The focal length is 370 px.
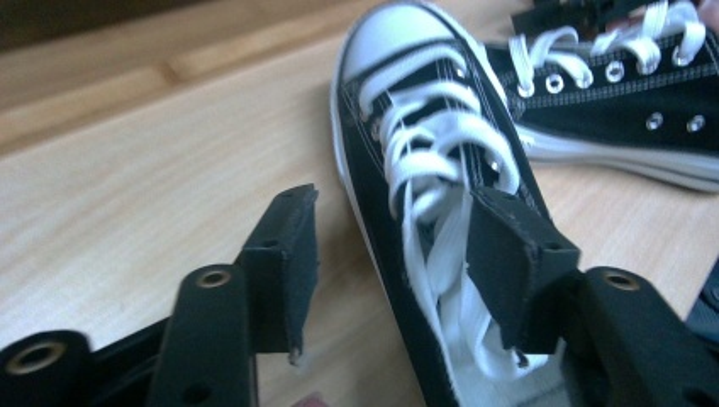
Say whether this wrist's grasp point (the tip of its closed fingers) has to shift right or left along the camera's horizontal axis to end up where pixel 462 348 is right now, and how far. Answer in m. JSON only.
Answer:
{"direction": "right", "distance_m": 0.024}

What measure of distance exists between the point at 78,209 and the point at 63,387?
6.65 inches

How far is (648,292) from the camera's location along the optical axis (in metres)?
0.066

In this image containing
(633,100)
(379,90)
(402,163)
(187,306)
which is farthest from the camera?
(633,100)

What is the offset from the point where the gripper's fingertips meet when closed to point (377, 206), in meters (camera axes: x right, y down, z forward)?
(-0.002, -0.007, 0.042)

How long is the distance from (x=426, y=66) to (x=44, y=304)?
196 millimetres

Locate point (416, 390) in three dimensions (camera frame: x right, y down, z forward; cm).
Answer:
(2.5, 8.1, 15.9)

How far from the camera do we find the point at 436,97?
0.511 ft

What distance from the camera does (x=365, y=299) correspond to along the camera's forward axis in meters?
0.179

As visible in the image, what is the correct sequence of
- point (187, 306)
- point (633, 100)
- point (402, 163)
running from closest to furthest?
point (187, 306), point (402, 163), point (633, 100)

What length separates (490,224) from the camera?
3.57 inches

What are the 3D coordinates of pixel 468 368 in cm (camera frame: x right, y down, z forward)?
(3.7, 5.6, 12.3)

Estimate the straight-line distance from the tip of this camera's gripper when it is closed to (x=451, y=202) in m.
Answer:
0.034

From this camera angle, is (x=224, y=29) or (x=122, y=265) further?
(x=224, y=29)

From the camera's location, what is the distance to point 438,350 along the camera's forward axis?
0.415 feet

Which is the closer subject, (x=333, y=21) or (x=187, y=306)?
(x=187, y=306)

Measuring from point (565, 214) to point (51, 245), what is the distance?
276 millimetres

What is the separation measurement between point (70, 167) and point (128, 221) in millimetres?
50

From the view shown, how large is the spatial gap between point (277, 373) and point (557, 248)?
0.127 m

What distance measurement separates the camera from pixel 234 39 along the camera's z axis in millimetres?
258

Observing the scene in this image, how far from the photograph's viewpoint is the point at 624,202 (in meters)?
0.236

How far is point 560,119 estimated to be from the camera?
0.216 meters

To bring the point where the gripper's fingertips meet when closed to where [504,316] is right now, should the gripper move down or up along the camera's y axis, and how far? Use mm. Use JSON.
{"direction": "down", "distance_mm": 19}

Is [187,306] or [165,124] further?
[165,124]

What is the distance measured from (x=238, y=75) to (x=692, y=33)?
0.262 metres

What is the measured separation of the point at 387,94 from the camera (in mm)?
162

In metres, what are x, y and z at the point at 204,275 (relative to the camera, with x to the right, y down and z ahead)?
(-0.030, 0.014, 0.072)
